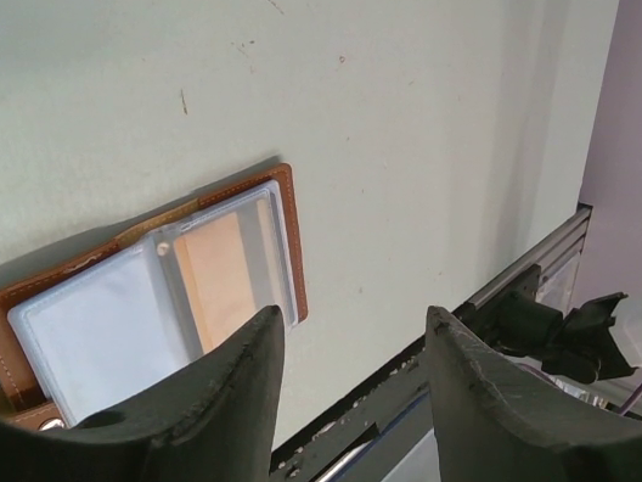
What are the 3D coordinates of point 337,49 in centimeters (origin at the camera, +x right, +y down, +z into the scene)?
(1.0, -10.7, 29.4)

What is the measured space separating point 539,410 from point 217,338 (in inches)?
8.66

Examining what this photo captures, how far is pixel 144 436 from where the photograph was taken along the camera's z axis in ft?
0.189

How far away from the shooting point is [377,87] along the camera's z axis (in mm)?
328

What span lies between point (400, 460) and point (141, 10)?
0.459 m

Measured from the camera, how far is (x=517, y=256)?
0.612 metres

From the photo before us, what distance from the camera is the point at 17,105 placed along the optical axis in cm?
18.9

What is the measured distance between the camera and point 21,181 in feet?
0.644

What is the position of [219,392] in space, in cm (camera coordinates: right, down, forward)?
(-1.6, 2.5, 8.5)

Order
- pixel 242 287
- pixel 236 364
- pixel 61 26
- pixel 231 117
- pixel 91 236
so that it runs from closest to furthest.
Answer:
pixel 236 364, pixel 61 26, pixel 91 236, pixel 231 117, pixel 242 287

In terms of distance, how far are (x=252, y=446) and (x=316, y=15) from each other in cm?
23.7

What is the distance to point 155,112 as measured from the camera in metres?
0.226

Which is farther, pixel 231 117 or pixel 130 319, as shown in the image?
pixel 231 117

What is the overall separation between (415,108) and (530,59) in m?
0.192

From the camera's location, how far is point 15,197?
0.196 meters

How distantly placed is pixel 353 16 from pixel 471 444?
0.874ft

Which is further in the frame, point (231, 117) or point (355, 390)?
point (355, 390)

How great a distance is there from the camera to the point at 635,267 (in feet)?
2.528

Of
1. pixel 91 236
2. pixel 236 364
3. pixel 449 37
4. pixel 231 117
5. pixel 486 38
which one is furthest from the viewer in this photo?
pixel 486 38

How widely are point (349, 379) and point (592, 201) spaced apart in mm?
579

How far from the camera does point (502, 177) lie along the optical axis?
0.512 metres

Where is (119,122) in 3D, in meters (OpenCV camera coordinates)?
(-0.080, -0.047, 0.216)
